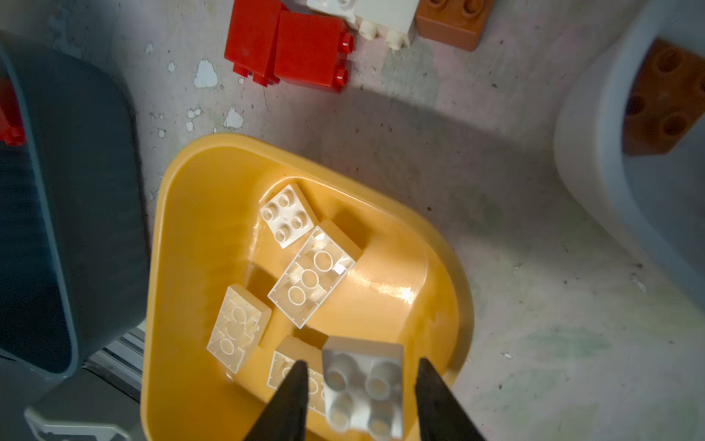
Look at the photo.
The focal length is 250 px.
Horizontal direction for moving the brown lego at x=451, y=22 to the red lego at x=317, y=42? (left/right)
Answer:
left
Which horizontal direction does the white lego at x=243, y=316 take toward the brown lego at x=451, y=22 in this image, right or left?
Answer:
right
i need to know: does the brown lego at x=451, y=22 go farther from the camera or closer to the camera when it's moved to the white lego at x=243, y=316?
Answer:
farther
Looking at this image, is the white lego at x=243, y=316 too wide for a gripper whose fingers open to 80 mm? True or false?
Answer:
False.
To place the white lego at x=243, y=316 at the brown lego at x=451, y=22, would a person move it down or up in the picture?
Answer:
up
Is the red lego at x=317, y=42 down or up from the white lego at x=243, y=316, going by the image?
Answer:
up
